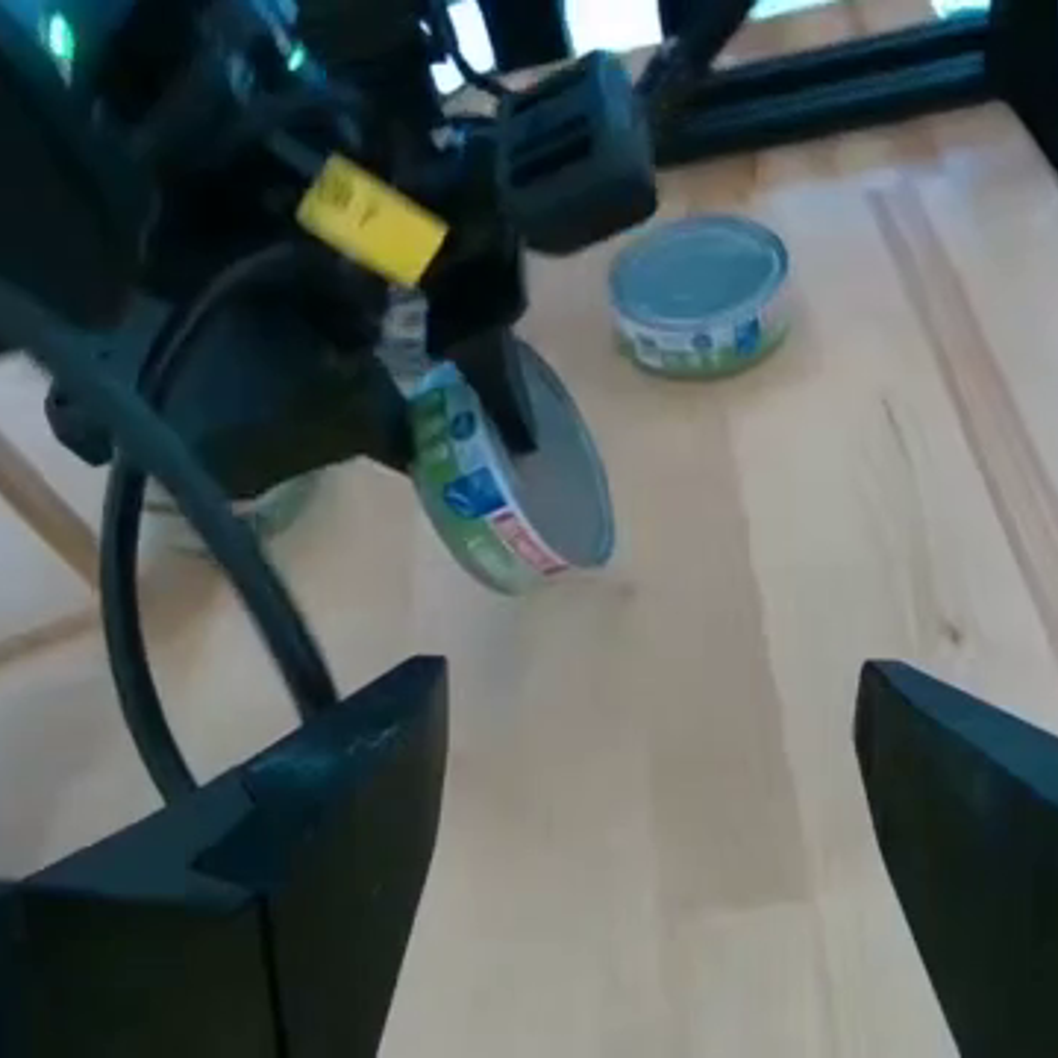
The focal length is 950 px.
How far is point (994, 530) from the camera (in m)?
0.35
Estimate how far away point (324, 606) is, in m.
0.40
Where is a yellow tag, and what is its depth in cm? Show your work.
Location: (368, 221)
Endpoints: (311, 185), (431, 260)
Span in pixels = √((431 − 311)² + (260 − 185)²) = 142 px
Physical span ≈ 3.3 cm
Distance = focal length × physical span / span in pixels = 950 × 3.3 / 142 = 22.1 cm
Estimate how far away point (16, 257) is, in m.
0.14
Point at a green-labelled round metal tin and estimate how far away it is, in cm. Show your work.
Location: (700, 274)
Endpoints: (612, 296), (783, 296)
Span in pixels = 783 − 612 = 171 px
Physical span ≈ 7.8 cm
Distance = focal length × physical span / span in pixels = 950 × 7.8 / 171 = 43.3 cm
